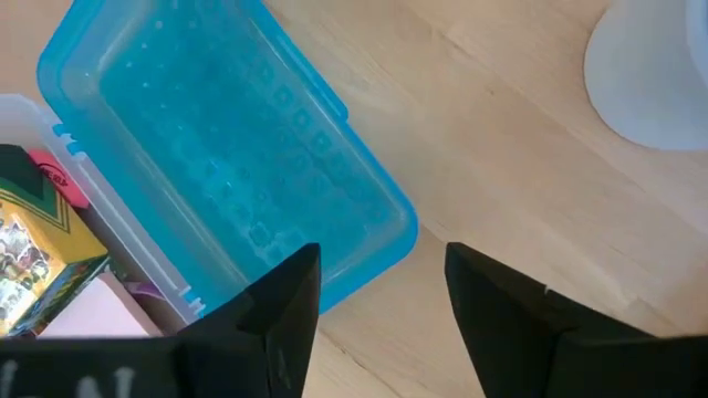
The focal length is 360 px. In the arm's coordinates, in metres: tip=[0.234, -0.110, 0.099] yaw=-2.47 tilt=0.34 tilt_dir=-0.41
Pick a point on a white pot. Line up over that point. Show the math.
White pot: at (653, 66)
Spot straight below the gripper: (399, 221)
Offset right in the image: about 0.101 m
Offset up in the image: about 0.071 m
Image right, in the arm's axes = (cos(yaw), sin(yaw)) = (cos(-2.47), sin(-2.47)) = (-0.783, -0.622)
Image up, in the arm's axes = (-sin(yaw), cos(yaw)) = (0.622, -0.783)
Move = offset right * image right + offset up * image up = 0.101 * (-0.783, -0.622) + 0.071 * (0.622, -0.783) = (-0.035, -0.118) m
Target = tip + move = (0.234, -0.110) + (-0.035, -0.118) = (0.199, -0.228) m
Length of the move = sqrt((-0.035)^2 + (-0.118)^2) = 0.123 m
Already lined up (within 0.02 m)? 0.123 >= 0.02, so no
